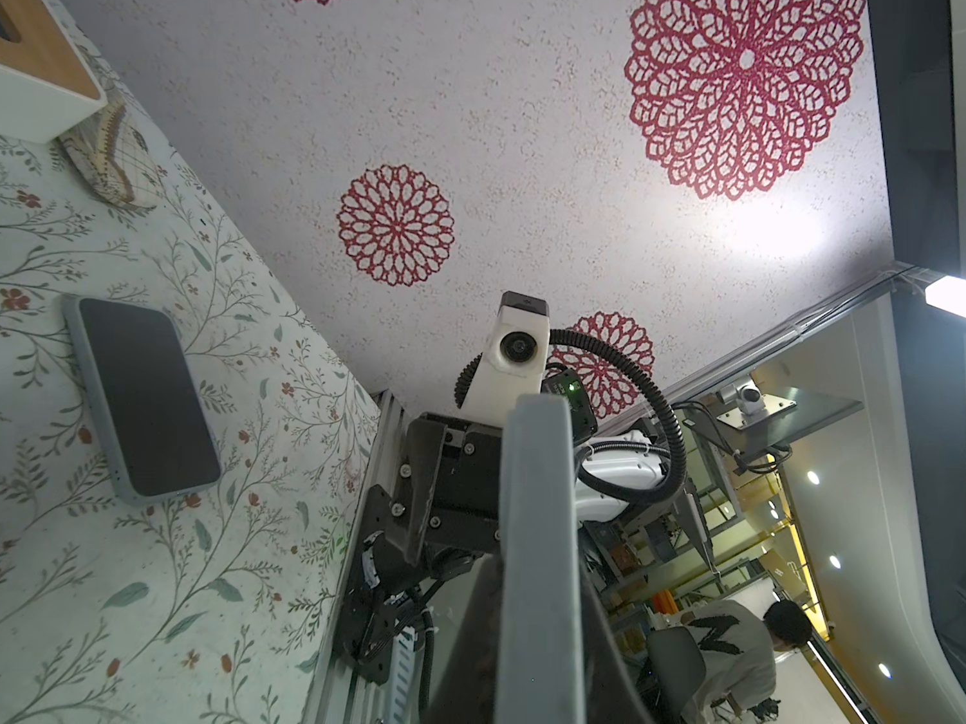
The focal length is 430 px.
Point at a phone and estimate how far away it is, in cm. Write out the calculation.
Location: (145, 406)
Edges: (111, 301), (174, 495)
Size in pixels = √((174 - 111)² + (495 - 301)²) = 204 px
Physical size ≈ 14.9 cm
Distance = focal length × physical size / size in pixels = 430 × 14.9 / 204 = 31.4 cm
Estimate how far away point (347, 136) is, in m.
0.61
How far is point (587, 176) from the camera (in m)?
0.68
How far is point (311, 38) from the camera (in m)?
0.56
